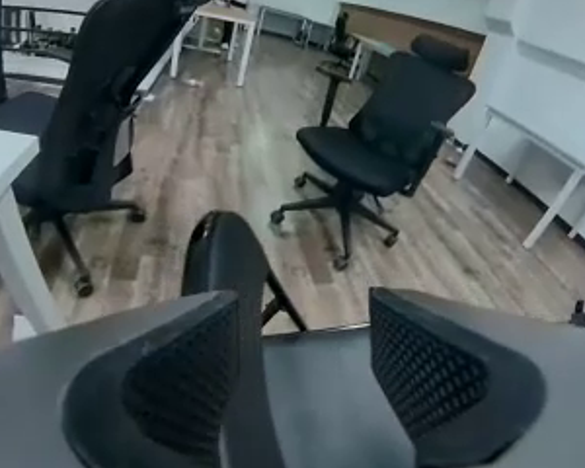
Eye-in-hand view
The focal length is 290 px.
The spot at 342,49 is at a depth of 463.5 cm.
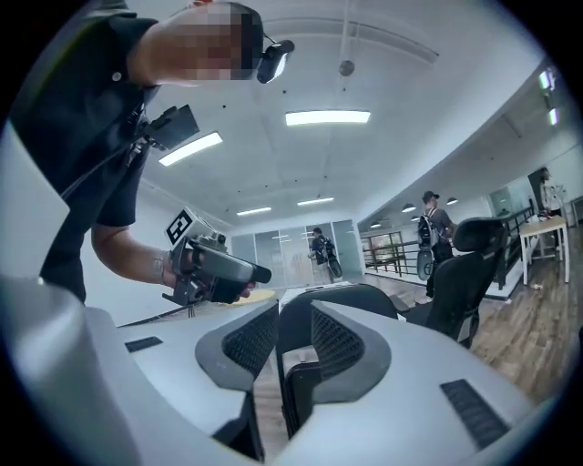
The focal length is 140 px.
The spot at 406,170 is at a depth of 221.7 cm.
